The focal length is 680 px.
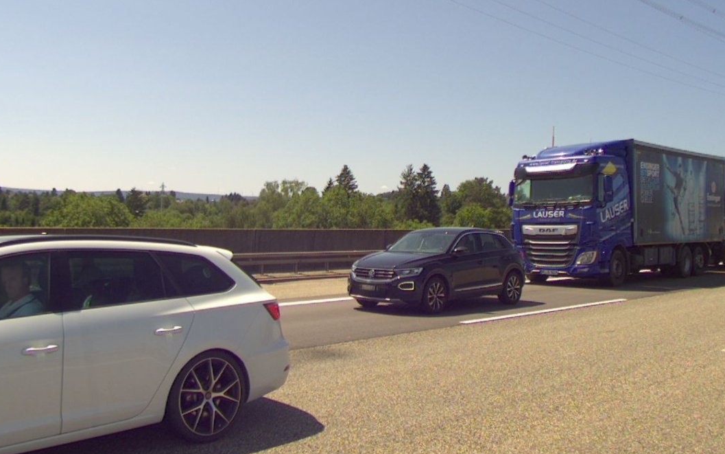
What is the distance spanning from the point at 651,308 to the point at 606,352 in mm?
5486

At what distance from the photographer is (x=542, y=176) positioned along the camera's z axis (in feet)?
68.1

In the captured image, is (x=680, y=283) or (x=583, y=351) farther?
(x=680, y=283)

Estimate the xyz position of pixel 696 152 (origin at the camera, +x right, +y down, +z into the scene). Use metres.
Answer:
(10.25, -2.21, 22.58)

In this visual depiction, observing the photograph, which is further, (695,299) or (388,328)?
(695,299)

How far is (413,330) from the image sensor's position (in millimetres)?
10132

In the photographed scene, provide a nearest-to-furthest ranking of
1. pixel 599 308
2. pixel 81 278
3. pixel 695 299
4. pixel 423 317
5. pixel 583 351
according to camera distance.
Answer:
pixel 81 278 → pixel 583 351 → pixel 423 317 → pixel 599 308 → pixel 695 299

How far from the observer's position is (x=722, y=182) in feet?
81.6

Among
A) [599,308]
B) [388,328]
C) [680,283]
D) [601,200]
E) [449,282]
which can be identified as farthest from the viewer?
[680,283]

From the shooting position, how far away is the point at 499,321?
453 inches

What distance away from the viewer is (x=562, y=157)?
19.1 m

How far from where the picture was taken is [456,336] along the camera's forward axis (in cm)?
982

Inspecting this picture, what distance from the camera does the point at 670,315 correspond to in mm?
12565

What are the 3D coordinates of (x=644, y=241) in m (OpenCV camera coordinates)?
(7.83, 0.39, 20.28)

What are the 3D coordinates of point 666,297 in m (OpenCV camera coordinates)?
(6.66, 1.49, 16.06)

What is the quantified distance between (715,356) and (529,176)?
11.8 metres

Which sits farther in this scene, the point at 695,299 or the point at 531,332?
the point at 695,299

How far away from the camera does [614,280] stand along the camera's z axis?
19.1m

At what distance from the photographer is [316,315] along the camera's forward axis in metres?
11.7

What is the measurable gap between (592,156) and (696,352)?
10330mm

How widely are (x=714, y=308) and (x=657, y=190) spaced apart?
25.3 ft

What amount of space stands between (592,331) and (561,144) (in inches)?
411

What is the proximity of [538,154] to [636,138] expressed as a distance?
2.67 metres
